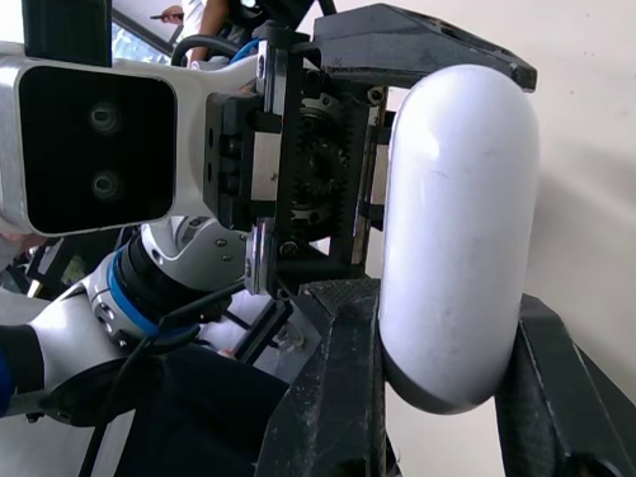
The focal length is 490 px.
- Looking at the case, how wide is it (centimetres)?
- The case: about 2.1 cm.
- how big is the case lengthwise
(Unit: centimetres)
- My estimate is 5.0 cm.
